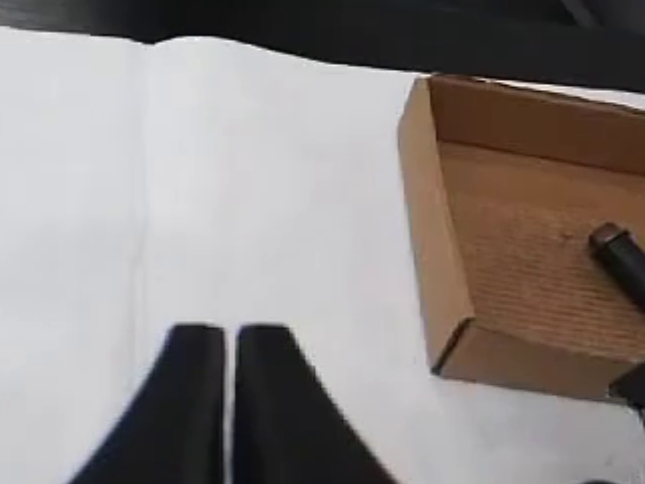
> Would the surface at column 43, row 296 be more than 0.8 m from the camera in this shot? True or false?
False
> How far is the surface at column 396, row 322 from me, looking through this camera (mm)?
About 444 mm
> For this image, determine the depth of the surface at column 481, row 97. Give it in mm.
About 513 mm
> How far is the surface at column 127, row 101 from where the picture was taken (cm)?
About 48.4 cm
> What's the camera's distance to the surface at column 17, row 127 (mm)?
About 452 mm
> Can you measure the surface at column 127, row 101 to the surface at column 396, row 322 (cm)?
About 17.0 cm
